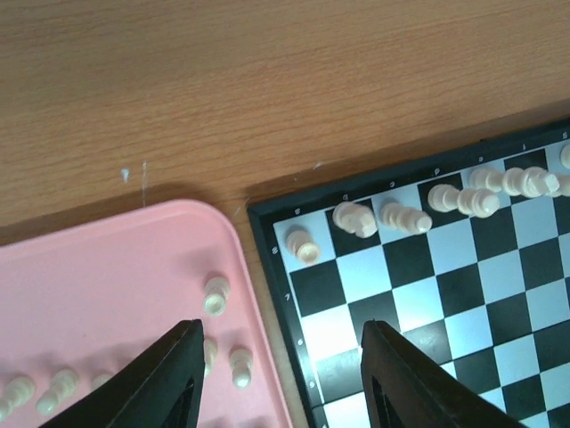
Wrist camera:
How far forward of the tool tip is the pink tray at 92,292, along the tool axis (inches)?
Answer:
4.2
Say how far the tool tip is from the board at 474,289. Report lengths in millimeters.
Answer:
194
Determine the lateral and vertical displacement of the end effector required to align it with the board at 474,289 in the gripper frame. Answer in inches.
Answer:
5.1 right, 2.9 down
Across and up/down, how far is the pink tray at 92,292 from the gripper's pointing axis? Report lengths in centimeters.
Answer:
12.1 left, 6.4 down
